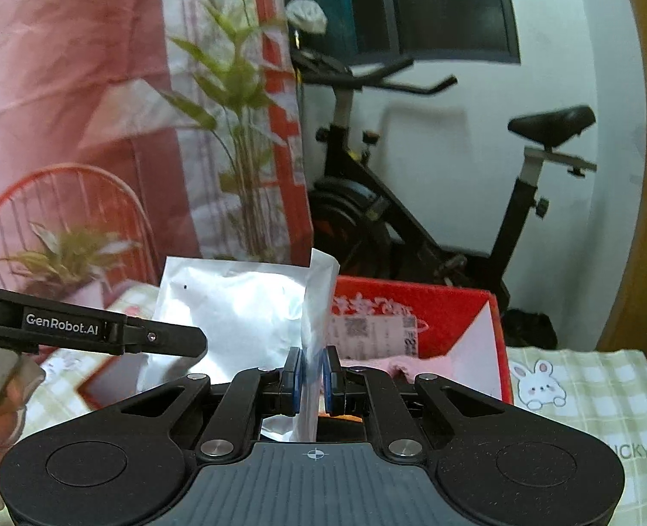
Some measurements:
how far away is pixel (492, 173) from the camera in this shot
Say it as you would aloud. thirty-eight inches
In this picture, how far from the camera is the white plastic pouch at (241, 309)? Say it as you would aloud. seven inches
Work out how far the red box at (455, 317) is from the camera's viewpoint. Say it as you would aloud. eleven inches
Tell me the distance from the viewpoint to pixel (461, 160). Say it as you would aloud. forty inches
Between pixel (426, 403) and pixel (555, 156), which is at greater depth? pixel (555, 156)
